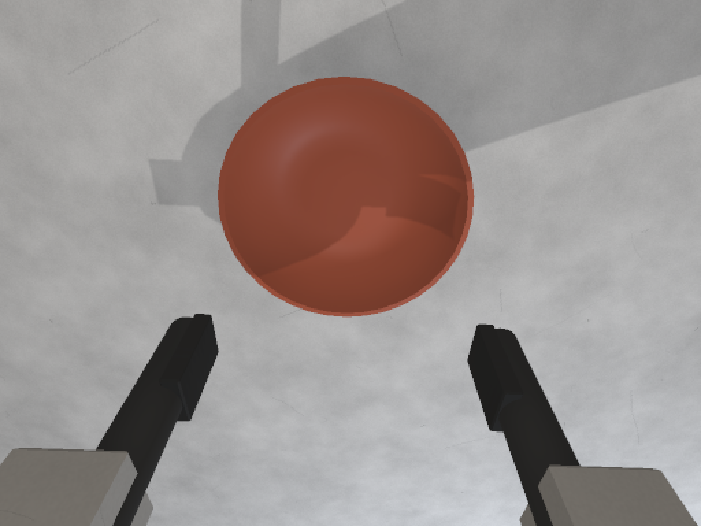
(1) quick check: the surface at (177, 54) or the surface at (319, 289) closer to cam?
a: the surface at (177, 54)
b: the surface at (319, 289)
Solution: a
(2) What's the depth to the bowl at (345, 196)?
a: 66 mm
b: 227 mm
c: 122 mm
d: 422 mm
Solution: b
(3) From this vantage point, how far off is the surface at (590, 15)?
a: 40 mm
b: 86 mm
c: 19 mm
d: 184 mm
Solution: d
(4) please estimate depth for the surface at (11, 425)
a: 228 mm
b: 342 mm
Solution: b
